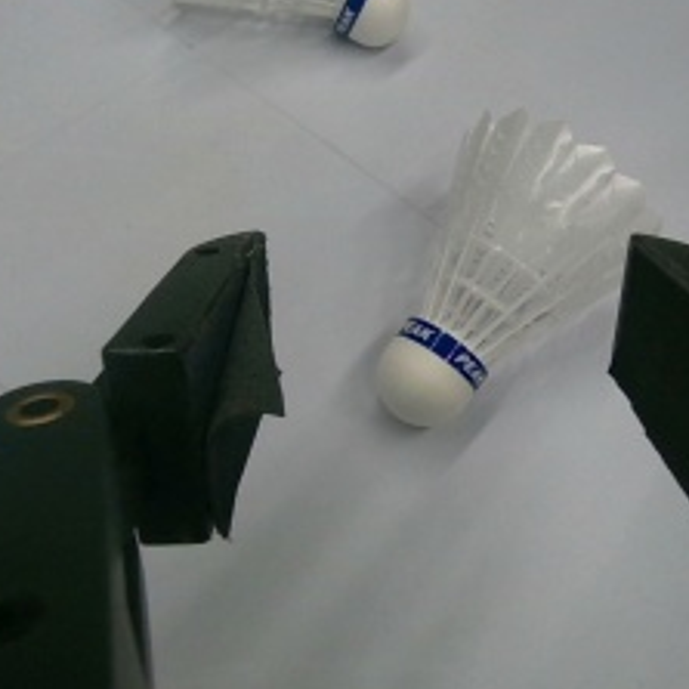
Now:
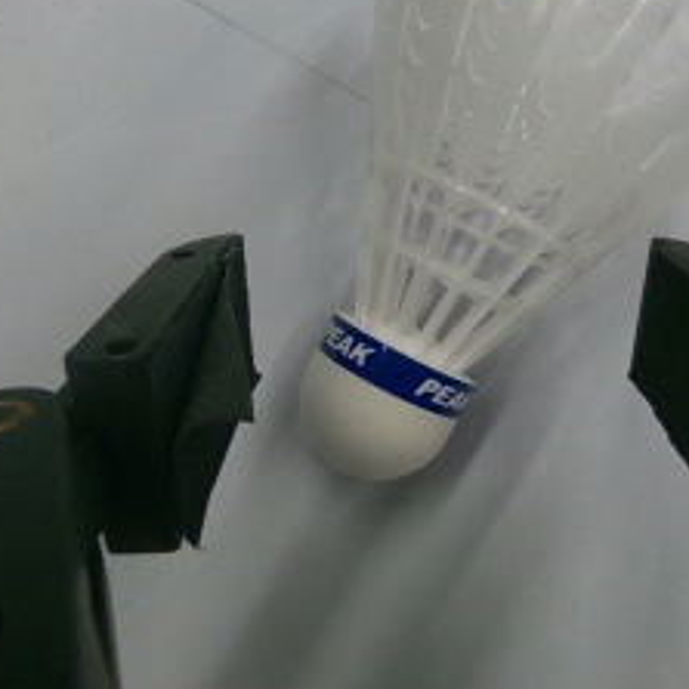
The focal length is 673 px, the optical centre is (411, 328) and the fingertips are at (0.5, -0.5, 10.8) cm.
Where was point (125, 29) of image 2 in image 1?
[291, 157]
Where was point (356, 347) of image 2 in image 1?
[423, 330]
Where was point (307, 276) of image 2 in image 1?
[384, 312]
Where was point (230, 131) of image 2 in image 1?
[347, 223]
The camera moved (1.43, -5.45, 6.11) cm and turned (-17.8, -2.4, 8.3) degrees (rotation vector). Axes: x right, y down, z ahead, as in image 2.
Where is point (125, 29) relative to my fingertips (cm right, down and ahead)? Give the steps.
In image 1: (291, 157)
Lens distortion: small
Without the rotation = (291, 157) rotated by (17.8, 2.4, -8.3) degrees = (263, -69)
Parallax in x = 263 − 125 = 138 px
Pixels from centre = 263 − 411 = -148 px
Depth = (focal length × move right − pixels from centre × move ahead) ÷ parallax = (673 × 1.43 − (-148) × 6.11) ÷ 138 = (962.39 − (-904.28)) ÷ 138 = 1866.67 ÷ 138 = 13.5 cm
Right of the camera = (x − centre x) × depth ÷ focal length = (125 − 411) × 13.5 ÷ 673 = -5.7 cm
Down from the camera = (y − centre y) × depth ÷ focal length = (29 − 328) × 13.5 ÷ 673 = -6.0 cm
From the fingertips = (right, down, depth) − fingertips = (-5.7, -6.0, 13.5) − (0.5, -0.5, 10.8) = (-6.2, -5.5, 2.7) cm
If I closed now, would that point be between the fingertips? no
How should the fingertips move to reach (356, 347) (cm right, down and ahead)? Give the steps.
In image 1: (423, 330)
Lens distortion: small
Without the rotation = (423, 330) rotated by (17.8, 2.4, -8.3) degrees = (437, 111)
Parallax in y = 111 − 347 = -236 px
Pixels from centre = 111 − 328 = -217 px
Depth = (focal length × move down − pixels from centre × move ahead) ÷ parallax = (673 × (-5.45) − (-217) × 6.11) ÷ (-236) = (-3667.85 − (-1325.87)) ÷ (-236) = -2341.98 ÷ (-236) = 9.9 cm
Right of the camera = (x − centre x) × depth ÷ focal length = (356 − 411) × 9.9 ÷ 673 = -0.8 cm
Down from the camera = (y − centre y) × depth ÷ focal length = (347 − 328) × 9.9 ÷ 673 = 0.3 cm
From the fingertips = (right, down, depth) − fingertips = (-0.8, 0.3, 9.9) − (0.5, -0.5, 10.8) = (-1.3, 0.8, -0.9) cm
If I closed now, would that point be between the fingertips? yes
